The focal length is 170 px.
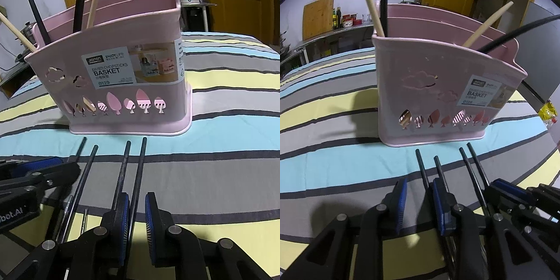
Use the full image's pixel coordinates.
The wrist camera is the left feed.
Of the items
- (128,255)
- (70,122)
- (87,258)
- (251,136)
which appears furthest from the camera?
(70,122)

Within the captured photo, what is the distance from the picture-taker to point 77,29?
0.316 feet

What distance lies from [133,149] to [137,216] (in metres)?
0.062

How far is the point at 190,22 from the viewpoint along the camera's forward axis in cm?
126.7

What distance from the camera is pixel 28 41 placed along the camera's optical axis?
0.401 ft

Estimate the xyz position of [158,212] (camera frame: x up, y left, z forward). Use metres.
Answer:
(-0.042, -0.011, 0.091)

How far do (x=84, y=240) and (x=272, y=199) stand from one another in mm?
130

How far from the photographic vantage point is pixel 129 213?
116 millimetres

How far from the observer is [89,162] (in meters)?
0.156

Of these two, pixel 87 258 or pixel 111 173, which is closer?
pixel 87 258

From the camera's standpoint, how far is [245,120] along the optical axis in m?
0.143

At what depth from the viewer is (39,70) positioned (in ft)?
0.426

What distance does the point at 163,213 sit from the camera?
0.300 ft

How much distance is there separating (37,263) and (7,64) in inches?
69.77

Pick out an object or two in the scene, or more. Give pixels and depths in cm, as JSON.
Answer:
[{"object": "striped desk", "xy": [259, 142], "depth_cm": 12.4}, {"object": "pink basket", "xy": [136, 93], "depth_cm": 13.5}]

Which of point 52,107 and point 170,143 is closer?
point 170,143

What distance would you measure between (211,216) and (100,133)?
0.135 m

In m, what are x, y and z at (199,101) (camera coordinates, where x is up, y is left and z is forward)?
(0.045, -0.067, 0.178)
